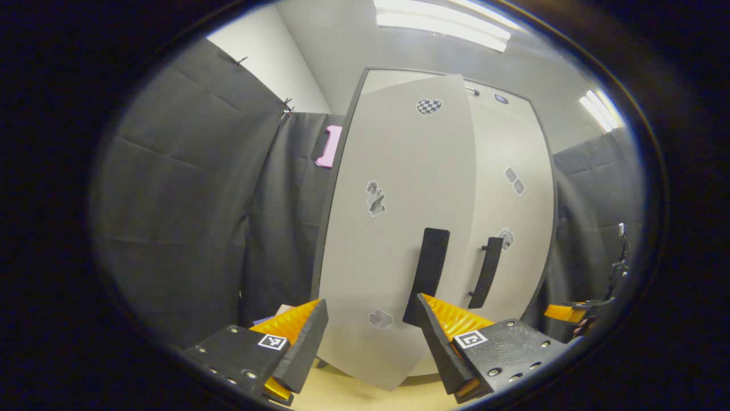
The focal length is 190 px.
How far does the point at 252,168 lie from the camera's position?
93.2 cm

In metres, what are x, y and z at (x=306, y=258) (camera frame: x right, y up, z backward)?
(-0.333, -0.332, -0.950)

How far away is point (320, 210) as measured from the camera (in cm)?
99.6

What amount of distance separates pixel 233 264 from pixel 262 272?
0.625 ft

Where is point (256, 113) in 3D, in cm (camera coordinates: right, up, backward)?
(-69.3, 67.3, -85.3)

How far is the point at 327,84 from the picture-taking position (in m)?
2.119

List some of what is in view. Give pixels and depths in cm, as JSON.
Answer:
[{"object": "pale grey shoe cabinet", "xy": [365, 79], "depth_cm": 41.3}]

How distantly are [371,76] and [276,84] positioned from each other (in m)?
1.591

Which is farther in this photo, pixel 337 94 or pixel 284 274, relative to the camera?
pixel 337 94

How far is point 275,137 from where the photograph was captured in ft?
3.492

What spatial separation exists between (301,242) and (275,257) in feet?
0.667

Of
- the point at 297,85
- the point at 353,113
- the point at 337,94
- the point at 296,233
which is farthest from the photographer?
the point at 337,94

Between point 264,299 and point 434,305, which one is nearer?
point 434,305

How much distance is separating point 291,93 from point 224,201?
1.632m

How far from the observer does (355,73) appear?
6.081ft

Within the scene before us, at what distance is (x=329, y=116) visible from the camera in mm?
1140

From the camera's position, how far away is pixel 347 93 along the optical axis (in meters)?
2.309

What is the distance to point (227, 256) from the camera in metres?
0.771
